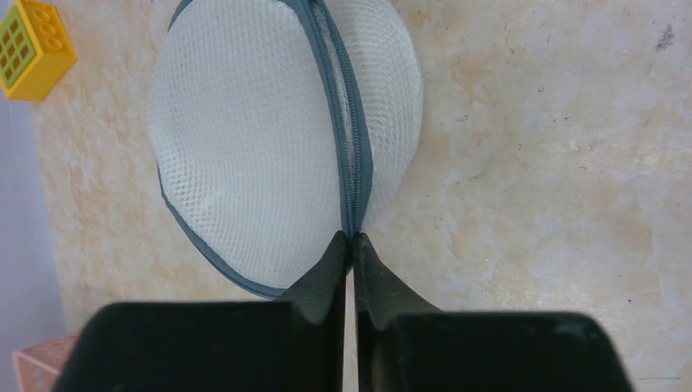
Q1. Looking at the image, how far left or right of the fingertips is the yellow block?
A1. 31.5 centimeters left

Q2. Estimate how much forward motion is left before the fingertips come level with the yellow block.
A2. 26.6 centimeters

